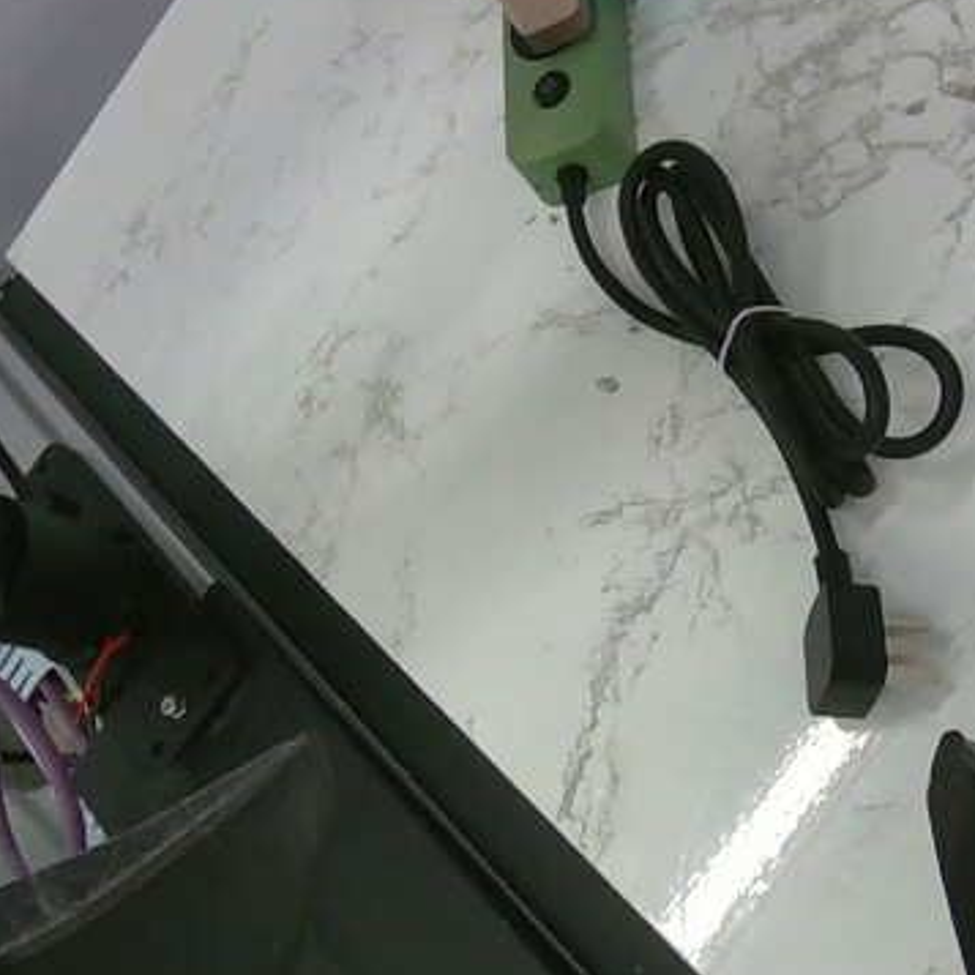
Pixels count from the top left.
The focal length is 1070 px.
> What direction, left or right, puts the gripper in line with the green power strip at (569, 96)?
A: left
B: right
A
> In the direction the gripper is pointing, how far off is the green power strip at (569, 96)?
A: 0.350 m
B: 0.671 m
A
